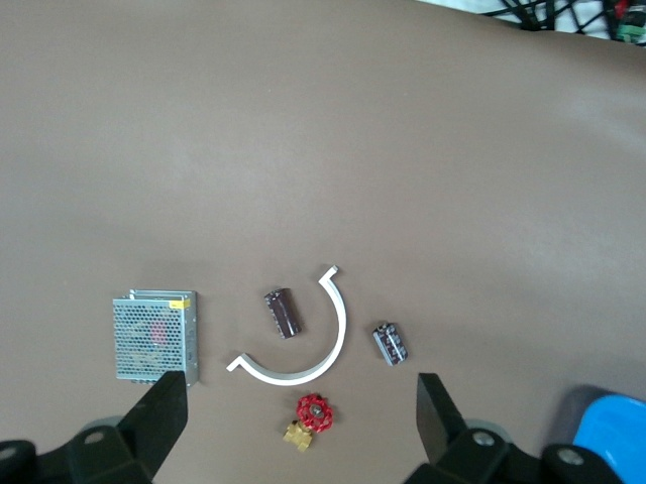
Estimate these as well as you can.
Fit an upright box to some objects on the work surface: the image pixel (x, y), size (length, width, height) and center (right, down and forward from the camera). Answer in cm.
brass valve with red handle: [313, 411]; [7.6, 5.0, 4.5]; [-1.8, 24.3, 51.3] cm
black cylindrical capacitor: [279, 301]; [6.3, 2.7, 2.7]; [-5.1, 9.3, 51.7] cm

